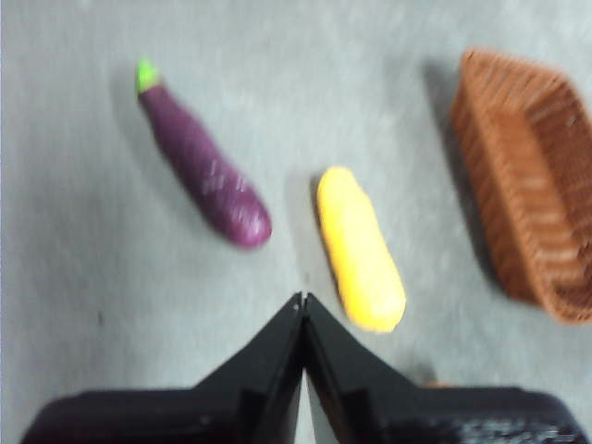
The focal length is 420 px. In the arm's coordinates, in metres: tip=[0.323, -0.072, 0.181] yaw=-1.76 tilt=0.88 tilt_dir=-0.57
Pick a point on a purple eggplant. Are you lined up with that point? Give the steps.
Purple eggplant: pixel (223, 193)
Going straight down, the gripper lands at: (196, 366)
Error right in the picture ~ 0.000 m
Error up in the picture ~ 0.109 m
Picture right, in the arm's axes = (cos(yaw), sin(yaw)) = (cos(-1.76), sin(-1.76)) = (-0.188, -0.982)
Picture up, in the arm's axes = (-sin(yaw), cos(yaw)) = (0.982, -0.188)
Move = error right * picture right + error up * picture up = 0.000 * (-0.188, -0.982) + 0.109 * (0.982, -0.188) = (0.107, -0.020) m
Target = tip + move = (0.323, -0.072) + (0.107, -0.020) = (0.430, -0.092) m
Distance to move = sqrt(0.107**2 + (-0.020)**2) = 0.109 m
Lined up (within 0.02 m)? 0.109 >= 0.02, so no
